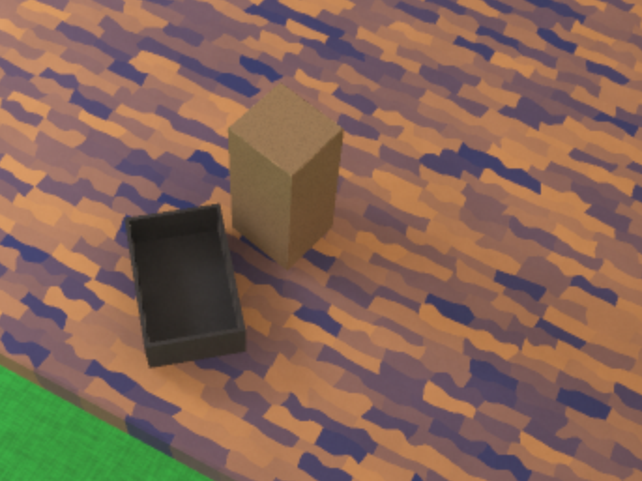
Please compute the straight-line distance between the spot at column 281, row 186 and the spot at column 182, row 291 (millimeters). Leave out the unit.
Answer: 113
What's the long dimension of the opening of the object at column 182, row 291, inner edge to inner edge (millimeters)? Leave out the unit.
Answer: 88
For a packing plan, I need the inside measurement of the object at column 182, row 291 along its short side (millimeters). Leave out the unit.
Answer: 57
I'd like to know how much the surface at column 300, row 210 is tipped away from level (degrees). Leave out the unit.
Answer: 90
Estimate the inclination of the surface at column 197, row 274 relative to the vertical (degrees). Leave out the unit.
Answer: 90
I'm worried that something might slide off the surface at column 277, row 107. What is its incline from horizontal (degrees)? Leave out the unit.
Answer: 0
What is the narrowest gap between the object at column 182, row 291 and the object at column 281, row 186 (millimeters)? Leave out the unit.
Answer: 7
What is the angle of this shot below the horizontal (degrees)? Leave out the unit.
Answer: 60
